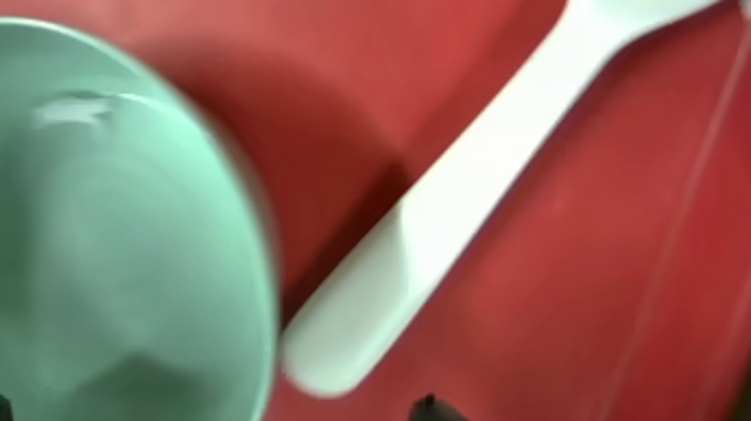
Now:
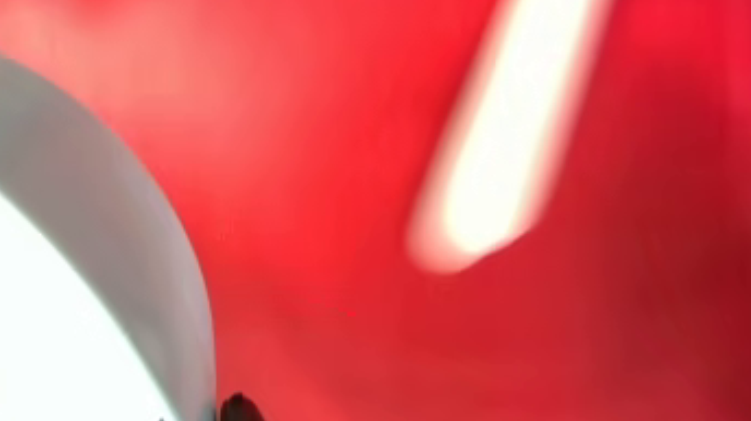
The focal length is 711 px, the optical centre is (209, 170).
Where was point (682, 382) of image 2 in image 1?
out of view
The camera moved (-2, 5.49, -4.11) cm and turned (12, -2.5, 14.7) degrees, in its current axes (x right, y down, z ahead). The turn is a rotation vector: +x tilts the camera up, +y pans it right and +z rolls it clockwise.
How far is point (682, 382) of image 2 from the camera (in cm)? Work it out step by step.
Match in image 1: out of view, so can't triangulate
Depth ≈ 18.5 cm
